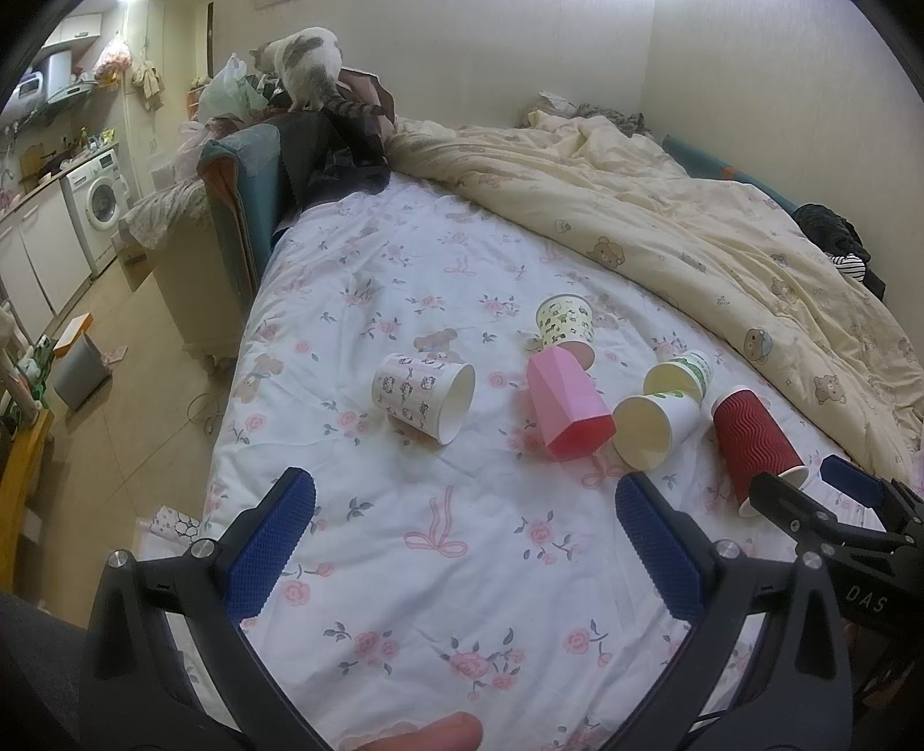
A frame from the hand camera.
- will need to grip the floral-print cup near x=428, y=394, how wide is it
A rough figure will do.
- Looks like 6 cm.
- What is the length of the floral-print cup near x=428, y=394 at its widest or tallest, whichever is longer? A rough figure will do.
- Maybe 9 cm.
